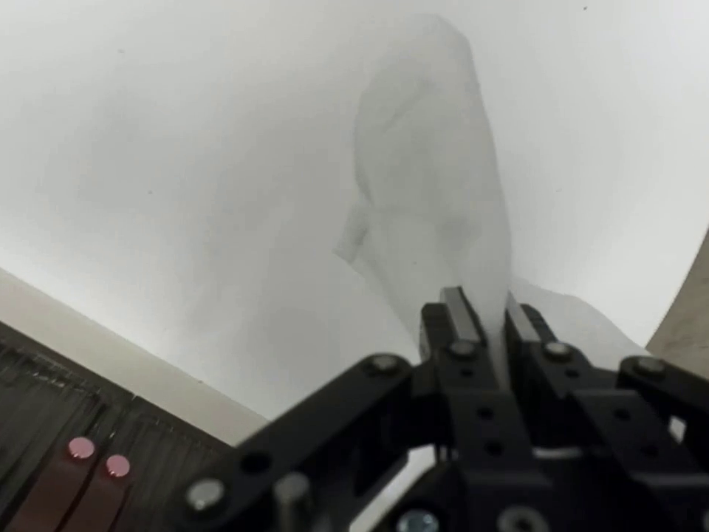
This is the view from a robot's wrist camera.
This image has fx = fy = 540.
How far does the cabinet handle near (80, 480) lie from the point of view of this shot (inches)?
14.2 inches

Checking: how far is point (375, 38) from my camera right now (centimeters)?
34.6 centimeters

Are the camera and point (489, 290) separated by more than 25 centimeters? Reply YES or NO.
NO

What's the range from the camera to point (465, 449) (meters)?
0.089 meters

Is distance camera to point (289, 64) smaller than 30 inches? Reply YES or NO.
YES

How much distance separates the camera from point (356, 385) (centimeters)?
11.3 centimeters

